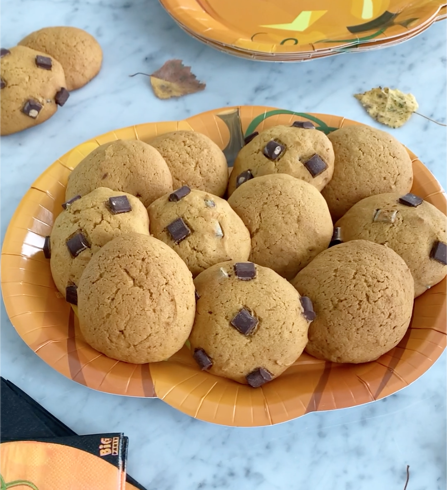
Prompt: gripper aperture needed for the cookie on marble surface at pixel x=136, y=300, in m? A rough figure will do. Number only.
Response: 0.06

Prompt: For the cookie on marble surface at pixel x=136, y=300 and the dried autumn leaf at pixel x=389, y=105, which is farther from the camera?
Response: dried autumn leaf

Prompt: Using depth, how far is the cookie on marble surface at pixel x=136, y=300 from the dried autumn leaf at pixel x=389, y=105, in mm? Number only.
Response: 255

